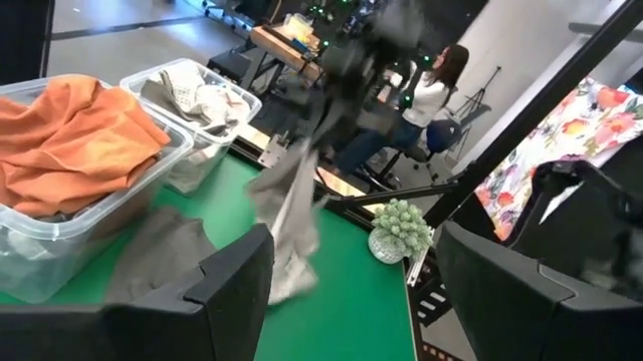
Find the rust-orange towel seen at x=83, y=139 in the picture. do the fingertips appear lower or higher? lower
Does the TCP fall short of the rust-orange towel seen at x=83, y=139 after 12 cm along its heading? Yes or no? yes
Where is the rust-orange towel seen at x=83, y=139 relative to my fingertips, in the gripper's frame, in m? 0.291 m left; 0.024 m down; 0.271 m forward
